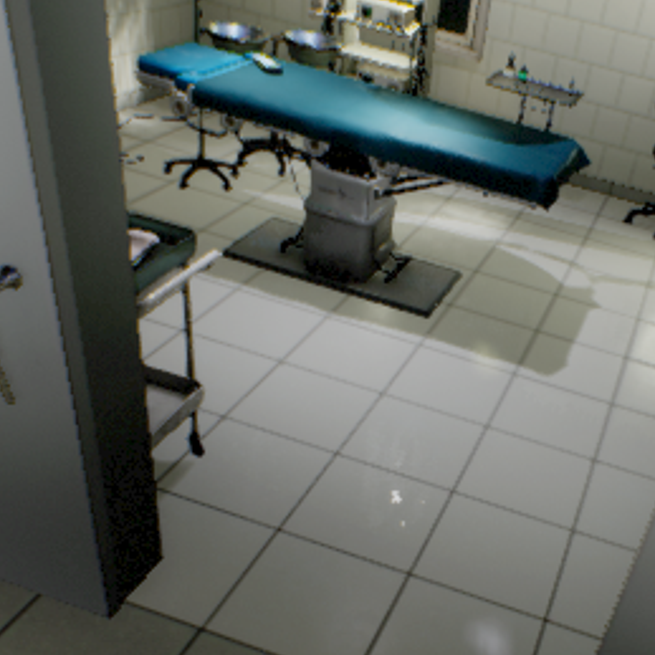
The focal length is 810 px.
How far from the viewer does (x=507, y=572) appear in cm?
275

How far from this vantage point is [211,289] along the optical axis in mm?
4423

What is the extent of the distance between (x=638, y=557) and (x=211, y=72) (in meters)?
3.58

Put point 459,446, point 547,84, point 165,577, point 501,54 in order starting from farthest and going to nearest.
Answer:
1. point 501,54
2. point 547,84
3. point 459,446
4. point 165,577

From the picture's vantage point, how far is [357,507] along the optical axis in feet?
9.93

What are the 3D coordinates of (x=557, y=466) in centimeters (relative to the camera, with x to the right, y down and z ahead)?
(99, 59, 330)

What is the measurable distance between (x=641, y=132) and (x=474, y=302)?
8.18 feet

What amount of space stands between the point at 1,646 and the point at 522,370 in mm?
2545

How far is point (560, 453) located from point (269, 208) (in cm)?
271

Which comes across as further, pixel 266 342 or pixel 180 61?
pixel 180 61

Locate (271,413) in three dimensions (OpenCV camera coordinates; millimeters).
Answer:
(-211, 385, 3520)

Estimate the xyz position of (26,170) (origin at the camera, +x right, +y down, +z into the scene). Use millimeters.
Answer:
(-575, -287, 1868)

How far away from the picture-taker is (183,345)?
3940 millimetres

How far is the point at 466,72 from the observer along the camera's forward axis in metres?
6.49

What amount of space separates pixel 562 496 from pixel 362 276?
184 centimetres

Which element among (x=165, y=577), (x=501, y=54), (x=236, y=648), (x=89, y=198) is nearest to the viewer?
(x=89, y=198)

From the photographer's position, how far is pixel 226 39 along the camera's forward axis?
5.48m

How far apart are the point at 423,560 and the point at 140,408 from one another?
1.09 metres

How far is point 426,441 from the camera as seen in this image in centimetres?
341

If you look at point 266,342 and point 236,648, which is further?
point 266,342

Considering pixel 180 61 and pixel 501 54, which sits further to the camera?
pixel 501 54

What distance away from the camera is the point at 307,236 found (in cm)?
458

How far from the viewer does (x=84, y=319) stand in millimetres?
2122
